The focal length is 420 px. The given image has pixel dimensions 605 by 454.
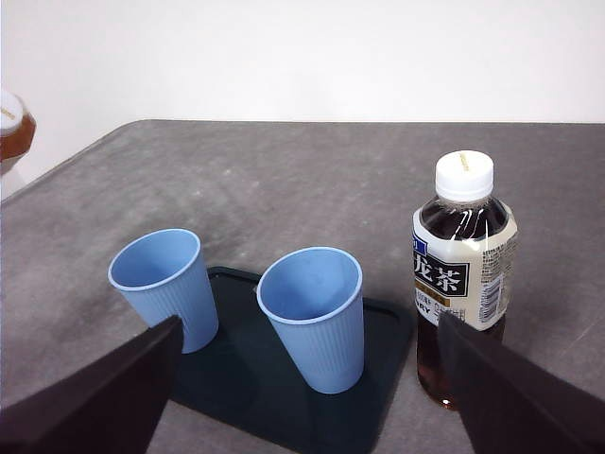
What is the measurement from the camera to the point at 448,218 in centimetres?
24.3

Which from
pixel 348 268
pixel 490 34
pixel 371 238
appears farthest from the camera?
pixel 490 34

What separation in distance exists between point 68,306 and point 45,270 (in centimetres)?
10.8

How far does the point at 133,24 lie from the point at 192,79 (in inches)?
5.85

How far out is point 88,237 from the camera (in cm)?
64.4

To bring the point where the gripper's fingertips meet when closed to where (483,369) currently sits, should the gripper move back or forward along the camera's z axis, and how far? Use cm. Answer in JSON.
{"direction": "back", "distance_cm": 2.9}

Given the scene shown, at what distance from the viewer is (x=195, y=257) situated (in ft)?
1.25

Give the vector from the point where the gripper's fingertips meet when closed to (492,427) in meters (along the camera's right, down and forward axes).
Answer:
(0.039, 0.014, -0.030)

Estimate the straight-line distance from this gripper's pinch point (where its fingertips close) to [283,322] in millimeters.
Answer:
185

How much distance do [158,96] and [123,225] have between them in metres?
0.40

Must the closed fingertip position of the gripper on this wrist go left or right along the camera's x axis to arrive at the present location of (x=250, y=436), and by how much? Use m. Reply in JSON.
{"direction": "left", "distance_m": 0.050}

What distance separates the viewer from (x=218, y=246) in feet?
1.86

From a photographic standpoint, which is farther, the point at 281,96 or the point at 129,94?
the point at 129,94

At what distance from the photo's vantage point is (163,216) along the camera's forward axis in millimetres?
655

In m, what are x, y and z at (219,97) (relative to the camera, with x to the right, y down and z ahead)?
(-0.186, -0.263, 0.879)

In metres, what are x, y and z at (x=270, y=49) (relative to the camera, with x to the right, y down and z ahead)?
(-0.070, -0.315, 0.765)

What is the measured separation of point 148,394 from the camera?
10.1 cm

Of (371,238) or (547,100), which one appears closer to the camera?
(371,238)

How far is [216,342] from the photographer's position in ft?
1.42

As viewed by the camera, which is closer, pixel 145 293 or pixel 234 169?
pixel 145 293

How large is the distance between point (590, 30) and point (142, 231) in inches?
26.50

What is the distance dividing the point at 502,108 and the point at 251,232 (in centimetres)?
43.5

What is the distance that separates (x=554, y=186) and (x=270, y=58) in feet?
1.69

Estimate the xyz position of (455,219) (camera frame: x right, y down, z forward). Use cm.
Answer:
(8.2, -0.3, 24.1)

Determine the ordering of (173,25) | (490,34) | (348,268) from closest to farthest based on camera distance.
(348,268), (490,34), (173,25)

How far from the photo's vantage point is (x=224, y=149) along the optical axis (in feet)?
2.64

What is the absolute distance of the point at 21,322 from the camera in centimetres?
52.0
